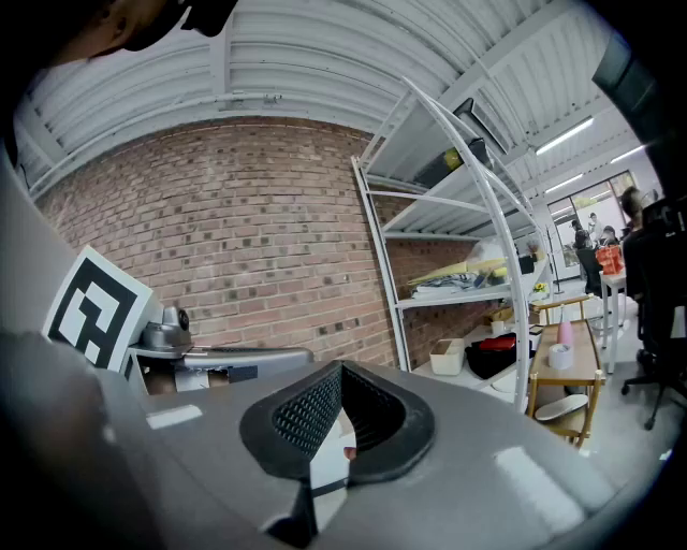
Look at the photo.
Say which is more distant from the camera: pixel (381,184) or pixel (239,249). pixel (381,184)
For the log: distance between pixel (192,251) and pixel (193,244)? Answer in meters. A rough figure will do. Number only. 0.04
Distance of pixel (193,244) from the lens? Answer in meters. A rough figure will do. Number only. 0.58
